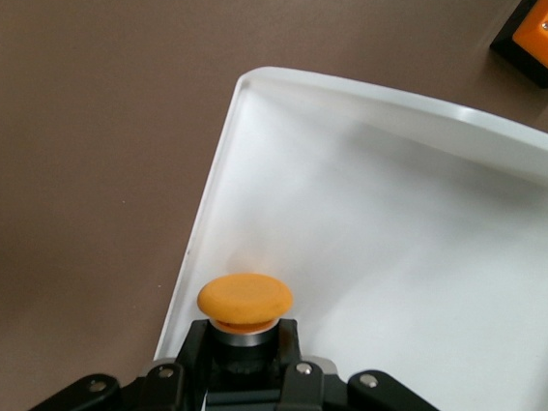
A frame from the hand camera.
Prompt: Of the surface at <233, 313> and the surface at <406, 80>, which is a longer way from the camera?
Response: The surface at <406, 80>.

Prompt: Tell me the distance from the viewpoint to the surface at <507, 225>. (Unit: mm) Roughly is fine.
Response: 175 mm.

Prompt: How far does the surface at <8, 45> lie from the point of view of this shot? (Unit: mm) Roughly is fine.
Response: 340 mm.

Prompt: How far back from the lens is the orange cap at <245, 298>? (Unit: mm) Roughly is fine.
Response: 152 mm.

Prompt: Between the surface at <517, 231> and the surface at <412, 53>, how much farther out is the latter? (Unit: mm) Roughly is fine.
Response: 195 mm.

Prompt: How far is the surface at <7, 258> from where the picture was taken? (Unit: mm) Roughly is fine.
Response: 373 mm.

